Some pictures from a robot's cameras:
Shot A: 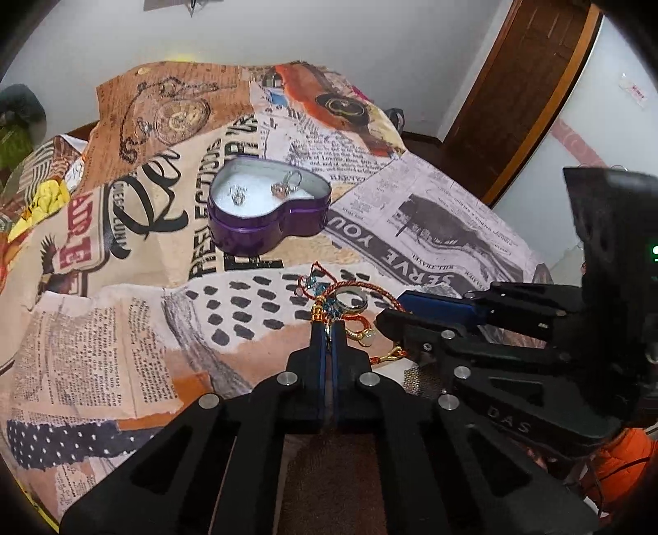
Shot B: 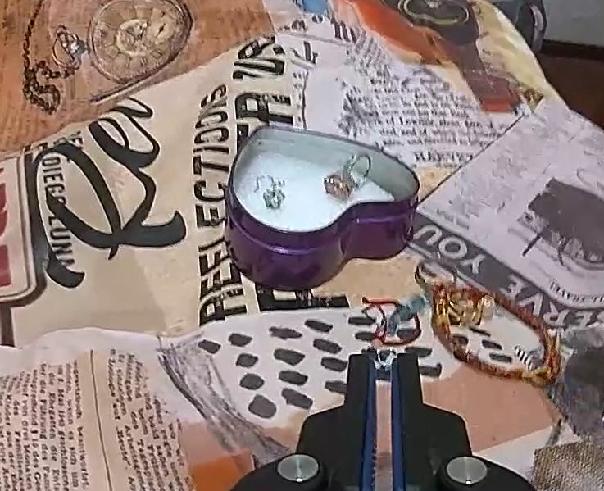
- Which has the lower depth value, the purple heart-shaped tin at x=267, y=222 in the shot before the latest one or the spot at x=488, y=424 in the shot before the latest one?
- The spot at x=488, y=424 in the shot before the latest one, by the look of it.
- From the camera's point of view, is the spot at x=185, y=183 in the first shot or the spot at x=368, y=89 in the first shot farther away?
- The spot at x=368, y=89 in the first shot sits farther back.
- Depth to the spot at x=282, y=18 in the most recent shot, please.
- Its depth is about 50.4 cm.
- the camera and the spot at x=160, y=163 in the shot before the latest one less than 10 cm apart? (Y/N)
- N
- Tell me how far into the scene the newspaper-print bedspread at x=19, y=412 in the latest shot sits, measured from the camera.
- Roughly 17.4 cm.
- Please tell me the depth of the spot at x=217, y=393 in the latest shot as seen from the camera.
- The camera is 19.0 cm from the spot at x=217, y=393 in the latest shot.
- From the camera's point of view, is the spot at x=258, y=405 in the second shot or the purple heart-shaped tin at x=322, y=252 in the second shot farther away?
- It's the purple heart-shaped tin at x=322, y=252 in the second shot.
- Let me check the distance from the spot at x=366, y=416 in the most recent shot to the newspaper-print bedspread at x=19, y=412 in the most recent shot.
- Around 15.5 cm.
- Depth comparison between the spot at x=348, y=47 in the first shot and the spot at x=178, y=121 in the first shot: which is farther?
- The spot at x=348, y=47 in the first shot is more distant.
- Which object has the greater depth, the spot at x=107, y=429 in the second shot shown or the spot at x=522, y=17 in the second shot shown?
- the spot at x=522, y=17 in the second shot shown
